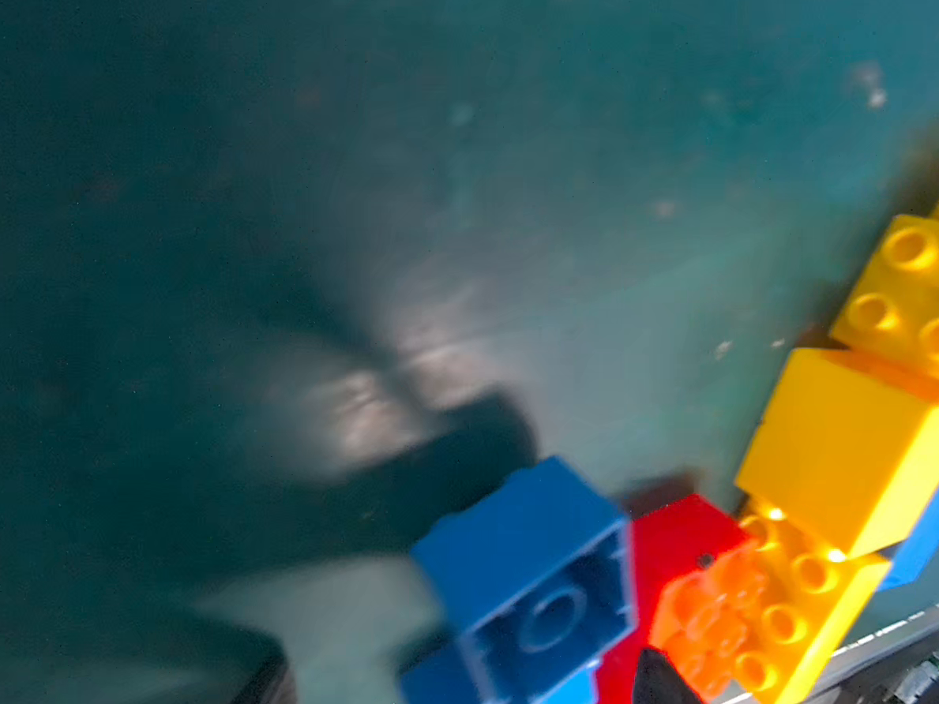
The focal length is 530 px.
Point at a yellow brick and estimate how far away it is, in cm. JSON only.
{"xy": [864, 428], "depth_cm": 12.2}
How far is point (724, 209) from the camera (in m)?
0.104
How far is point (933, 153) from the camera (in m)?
0.133
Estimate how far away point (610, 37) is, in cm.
7.7
